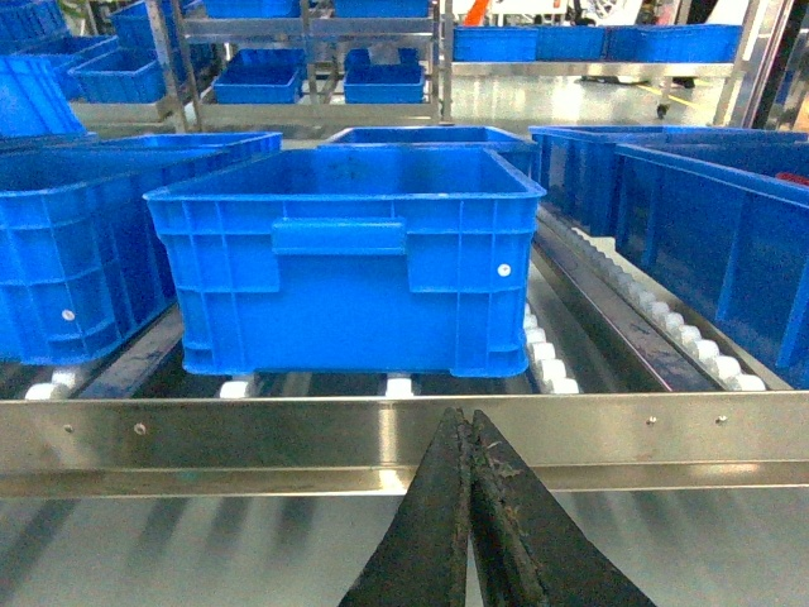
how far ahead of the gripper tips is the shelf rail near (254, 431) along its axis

219 mm

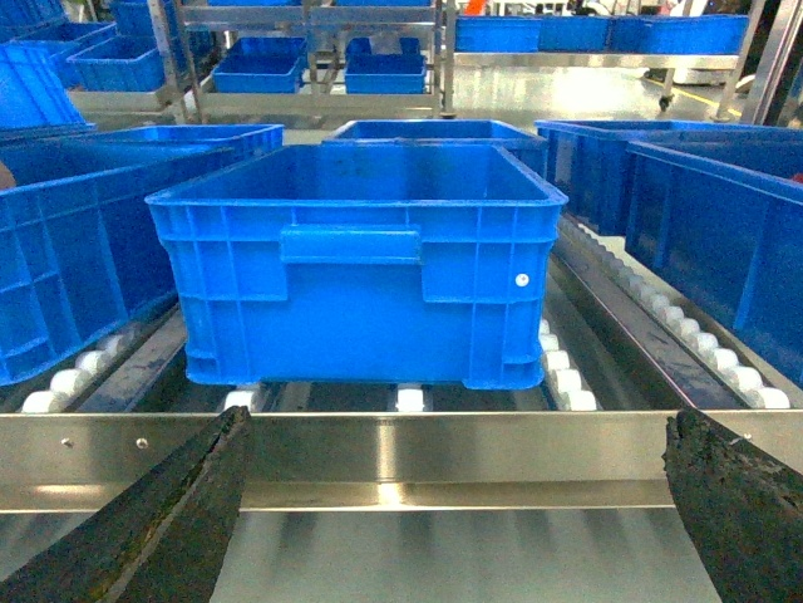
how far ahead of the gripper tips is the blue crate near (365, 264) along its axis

275 mm

